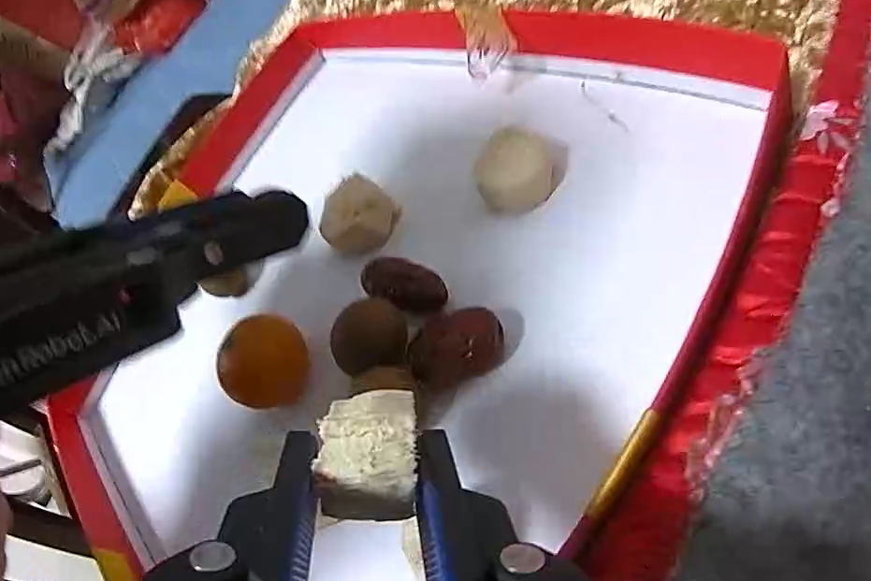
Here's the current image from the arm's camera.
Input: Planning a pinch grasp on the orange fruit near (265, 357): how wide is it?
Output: That'd be about 3.1cm.
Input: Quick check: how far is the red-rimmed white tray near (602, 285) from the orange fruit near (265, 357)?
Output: Looks like 10.7cm.
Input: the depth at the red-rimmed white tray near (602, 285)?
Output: Looks like 14.9cm.
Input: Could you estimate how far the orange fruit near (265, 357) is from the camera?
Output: The orange fruit near (265, 357) sits about 18.6cm away.
